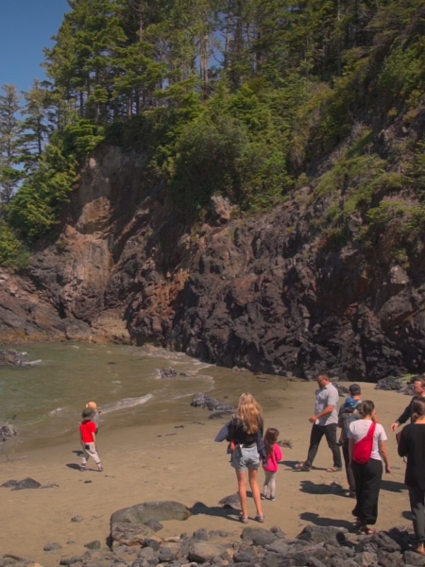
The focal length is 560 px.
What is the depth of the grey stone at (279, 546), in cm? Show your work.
Endpoints: (266, 545), (288, 551)
Real size ≈ 22.4 cm
Size in pixels = √((288 - 266)² + (551 - 545)²) = 23 px
Distance from the camera = focal length × real size / size in pixels = 560 × 22.4 / 23 = 545.4 cm
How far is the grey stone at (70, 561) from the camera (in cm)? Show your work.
Endpoints: (59, 563), (82, 560)
Real size ≈ 23.8 cm
Size in pixels = √((82 - 59)² + (563 - 560)²) = 23 px
Distance from the camera = focal length × real size / size in pixels = 560 × 23.8 / 23 = 579.5 cm
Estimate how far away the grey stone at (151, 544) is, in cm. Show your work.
Endpoints: (142, 541), (160, 545)
Real size ≈ 18.8 cm
Size in pixels = √((160 - 142)² + (545 - 541)²) = 18 px
Distance from the camera = focal length × real size / size in pixels = 560 × 18.8 / 18 = 584.9 cm
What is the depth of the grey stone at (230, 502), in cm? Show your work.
Endpoints: (218, 501), (239, 501)
Real size ≈ 27.2 cm
Size in pixels = 239 - 218 = 21 px
Distance from the camera = focal length × real size / size in pixels = 560 × 27.2 / 21 = 725.3 cm
